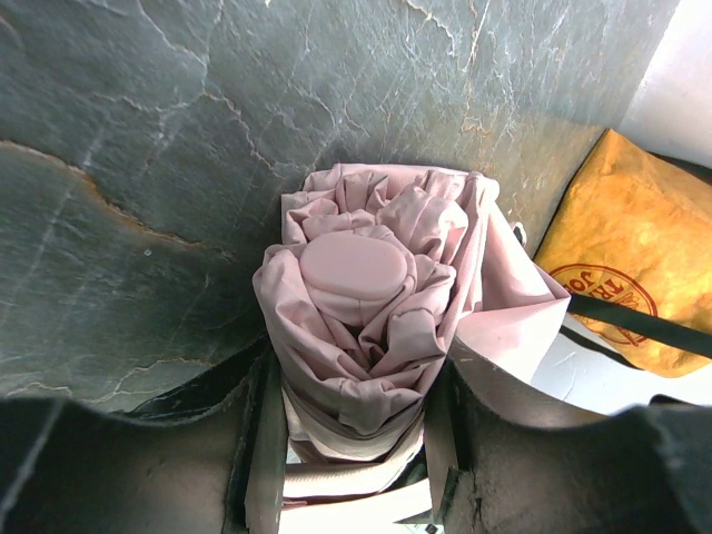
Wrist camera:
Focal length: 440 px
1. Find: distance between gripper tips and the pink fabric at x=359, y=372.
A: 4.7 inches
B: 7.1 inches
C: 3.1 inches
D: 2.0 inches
D
